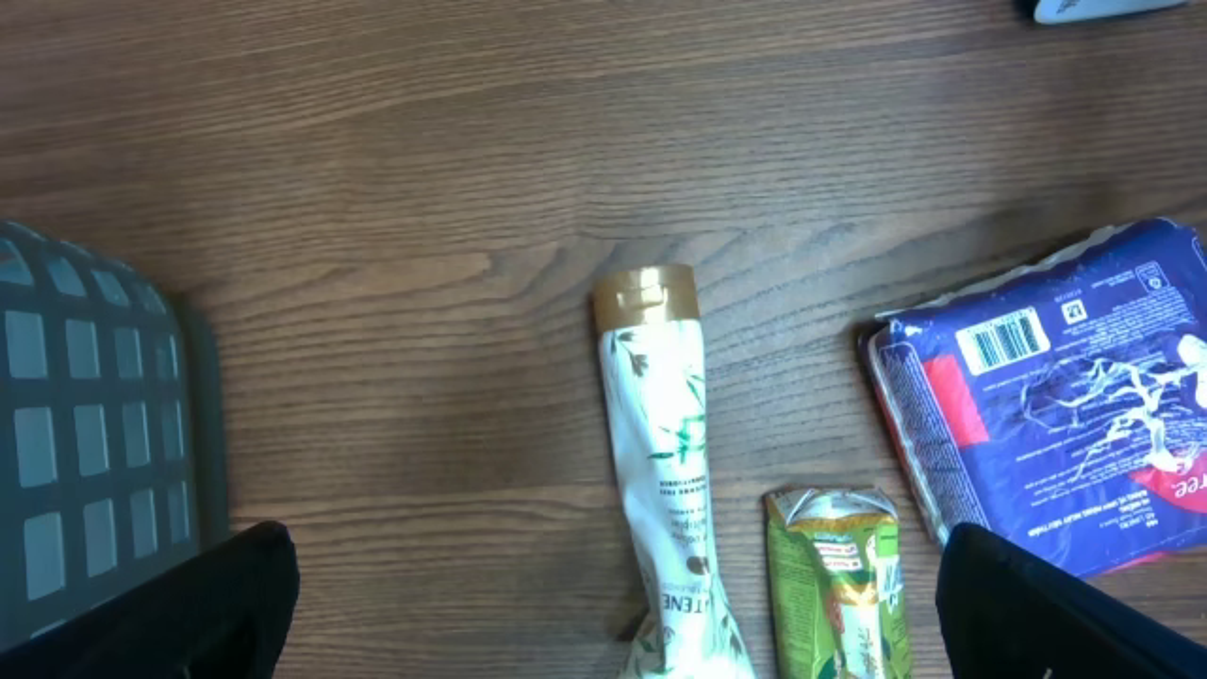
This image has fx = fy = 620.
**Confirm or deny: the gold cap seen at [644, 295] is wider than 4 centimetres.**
Nope.

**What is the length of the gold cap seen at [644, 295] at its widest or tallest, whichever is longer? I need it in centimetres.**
4.6 centimetres.

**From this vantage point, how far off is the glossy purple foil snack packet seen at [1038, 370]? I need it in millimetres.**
243 millimetres.

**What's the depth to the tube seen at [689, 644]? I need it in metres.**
0.248 metres.

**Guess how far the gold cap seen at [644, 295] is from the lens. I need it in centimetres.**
26.8 centimetres.

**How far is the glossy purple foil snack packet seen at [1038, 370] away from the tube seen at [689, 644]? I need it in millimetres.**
178 millimetres.

